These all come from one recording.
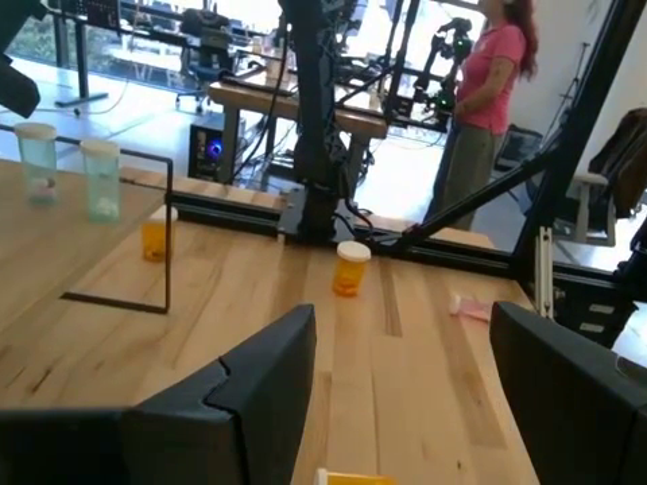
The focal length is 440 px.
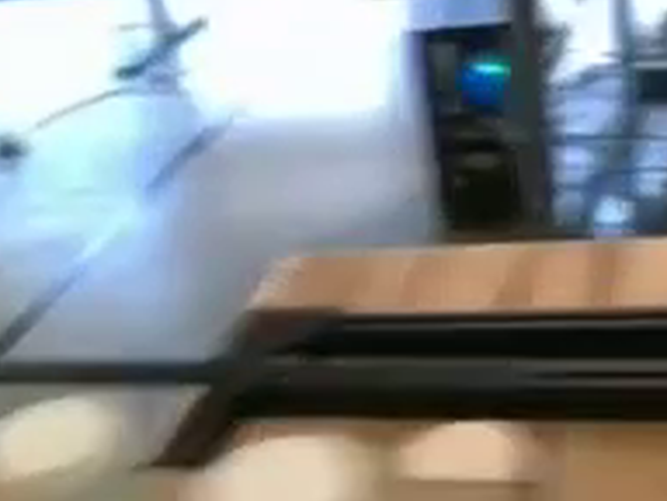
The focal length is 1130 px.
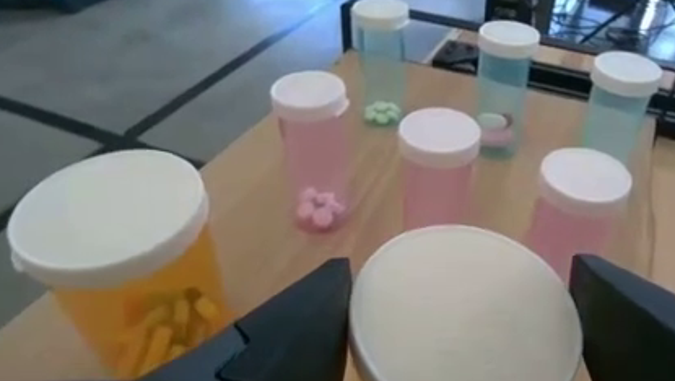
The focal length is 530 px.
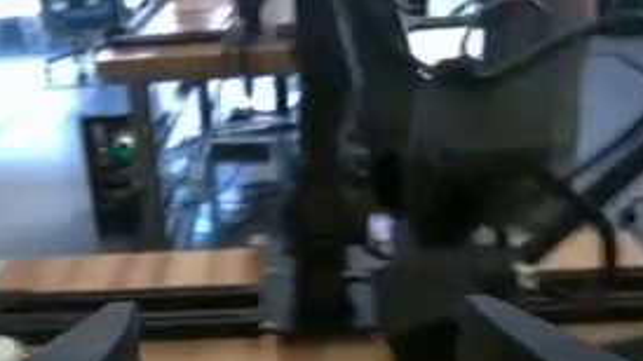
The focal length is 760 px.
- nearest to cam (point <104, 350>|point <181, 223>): point <104, 350>
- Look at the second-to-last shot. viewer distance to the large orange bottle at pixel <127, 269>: 13cm
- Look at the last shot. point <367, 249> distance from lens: 77cm
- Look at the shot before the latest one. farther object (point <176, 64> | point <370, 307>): point <176, 64>
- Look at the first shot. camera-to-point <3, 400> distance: 38cm
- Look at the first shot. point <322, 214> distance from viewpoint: 71cm
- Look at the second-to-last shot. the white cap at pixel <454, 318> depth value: 10cm
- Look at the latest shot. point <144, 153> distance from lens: 206cm
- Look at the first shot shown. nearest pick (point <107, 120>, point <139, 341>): point <139, 341>
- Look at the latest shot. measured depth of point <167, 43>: 206cm
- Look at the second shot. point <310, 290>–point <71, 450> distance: 51cm
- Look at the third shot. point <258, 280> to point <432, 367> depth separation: 11cm
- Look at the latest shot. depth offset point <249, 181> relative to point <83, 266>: 212cm
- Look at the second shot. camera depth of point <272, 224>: 288cm
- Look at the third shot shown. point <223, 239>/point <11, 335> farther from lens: point <223, 239>
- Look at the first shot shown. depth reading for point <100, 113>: 389cm
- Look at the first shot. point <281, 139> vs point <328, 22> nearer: point <328, 22>
